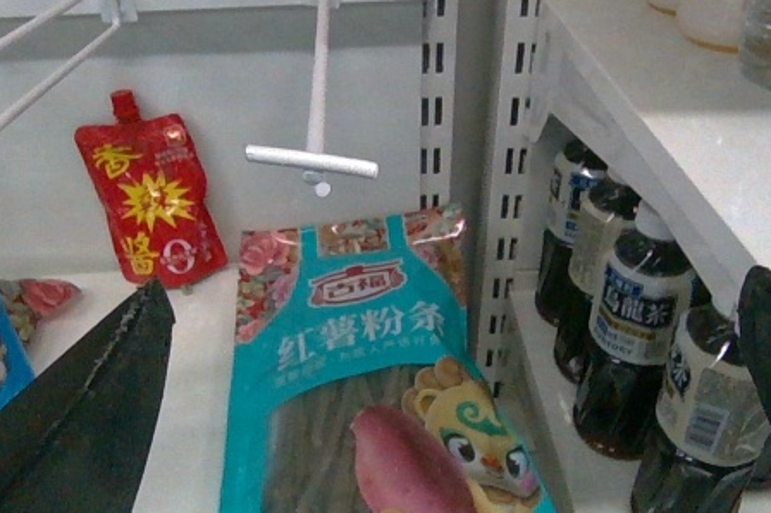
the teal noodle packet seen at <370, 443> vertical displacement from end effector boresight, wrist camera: 0.29 m down
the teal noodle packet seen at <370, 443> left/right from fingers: 0.02 m left
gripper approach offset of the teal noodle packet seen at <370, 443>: 0.20 m
